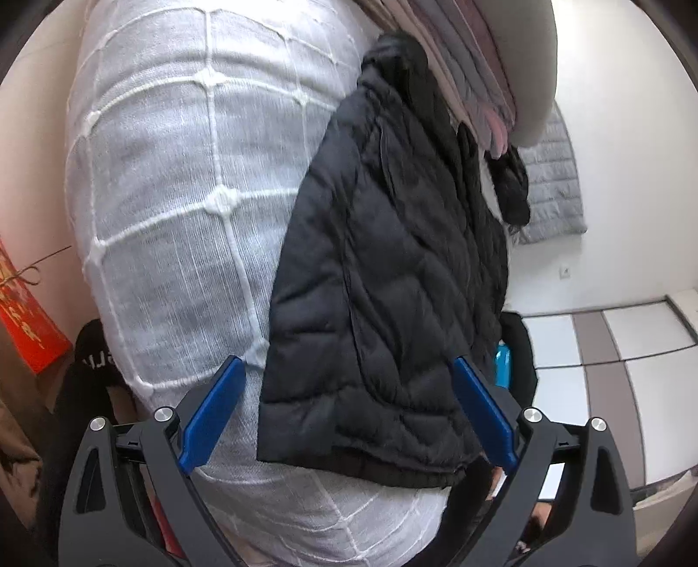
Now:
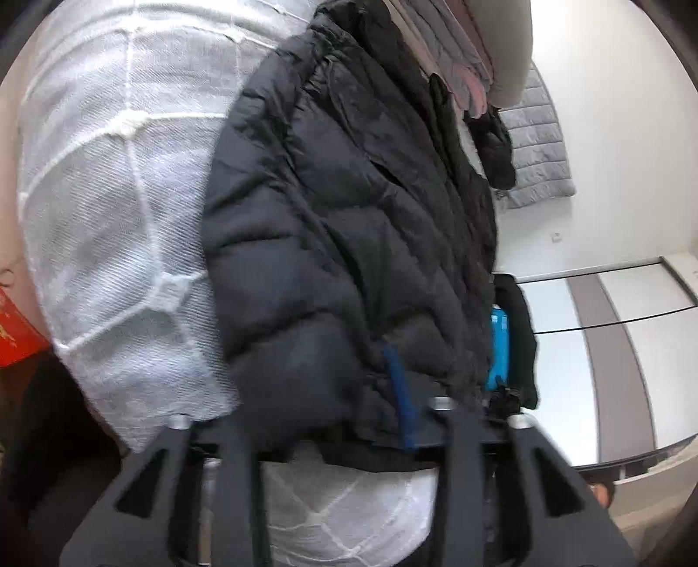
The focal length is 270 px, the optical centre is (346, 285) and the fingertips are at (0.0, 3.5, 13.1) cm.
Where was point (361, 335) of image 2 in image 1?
[387, 386]
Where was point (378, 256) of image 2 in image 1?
[410, 316]
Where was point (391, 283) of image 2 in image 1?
[419, 337]
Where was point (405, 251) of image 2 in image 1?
[430, 310]
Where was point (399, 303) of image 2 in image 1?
[423, 353]
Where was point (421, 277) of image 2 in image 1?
[441, 331]
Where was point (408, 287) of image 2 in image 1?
[430, 339]
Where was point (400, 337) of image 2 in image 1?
[419, 383]
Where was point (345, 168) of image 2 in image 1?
[392, 246]
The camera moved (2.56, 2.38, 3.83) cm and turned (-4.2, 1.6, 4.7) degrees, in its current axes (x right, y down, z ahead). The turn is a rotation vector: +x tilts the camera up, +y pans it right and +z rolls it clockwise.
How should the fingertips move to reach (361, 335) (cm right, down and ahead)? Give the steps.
In image 1: (387, 386)
Lens distortion: too large to triangulate
Depth by eye ≈ 13.0 cm
Right of the camera = (x - centre x) * depth / focal length = (361 - 346) * 13.0 / 270 = 0.7 cm
Down from the camera = (y - centre y) * depth / focal length = (335 - 285) * 13.0 / 270 = 2.4 cm
Offset = (right, down, depth) - fingertips = (0.7, 2.4, 13.0) - (0.0, 3.5, 13.1) = (0.7, -1.1, -0.1) cm
Would closing now pinch that exact spot? maybe
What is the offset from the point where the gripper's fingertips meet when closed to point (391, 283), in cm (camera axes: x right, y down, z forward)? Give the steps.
In image 1: (419, 337)
Lens distortion: too large to triangulate
Depth by eye ≈ 15.7 cm
Right of the camera = (x - centre x) * depth / focal length = (391 - 346) * 15.7 / 270 = 2.6 cm
Down from the camera = (y - centre y) * depth / focal length = (283 - 285) * 15.7 / 270 = -0.1 cm
Offset = (right, down, depth) - fingertips = (2.6, -0.1, 15.7) - (0.0, 3.5, 13.1) = (2.6, -3.6, 2.6) cm
Would closing now pinch that exact spot? no
